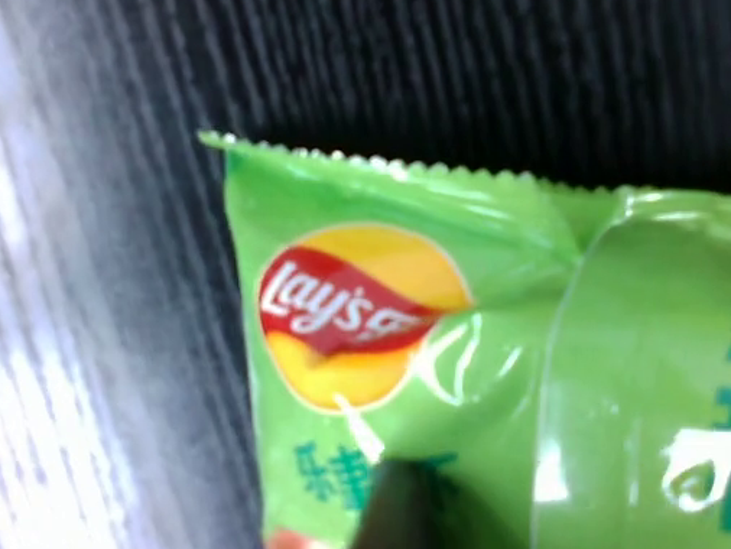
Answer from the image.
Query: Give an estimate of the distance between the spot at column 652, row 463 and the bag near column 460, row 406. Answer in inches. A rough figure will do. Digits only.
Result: 1
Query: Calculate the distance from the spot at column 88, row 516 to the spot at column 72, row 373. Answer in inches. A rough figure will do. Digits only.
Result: 1
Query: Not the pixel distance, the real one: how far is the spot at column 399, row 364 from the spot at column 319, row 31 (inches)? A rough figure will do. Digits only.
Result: 2
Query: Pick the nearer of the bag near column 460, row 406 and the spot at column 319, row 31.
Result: bag near column 460, row 406
